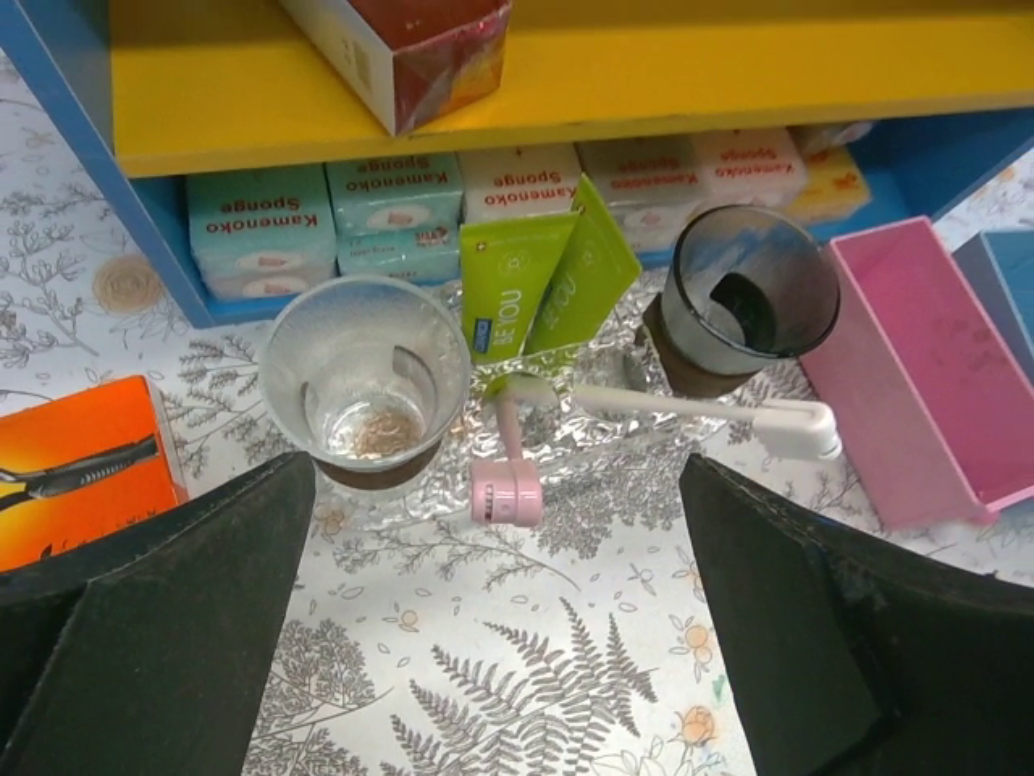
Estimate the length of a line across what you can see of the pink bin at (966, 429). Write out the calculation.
Actual size ~ 17.3 cm
Edge pixels: (847, 237), (991, 521)
Size in pixels = sqrt((991 - 847)**2 + (521 - 237)**2) = 318 px
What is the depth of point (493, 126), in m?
0.267
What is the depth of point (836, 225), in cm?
44.4
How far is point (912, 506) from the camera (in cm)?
35.8
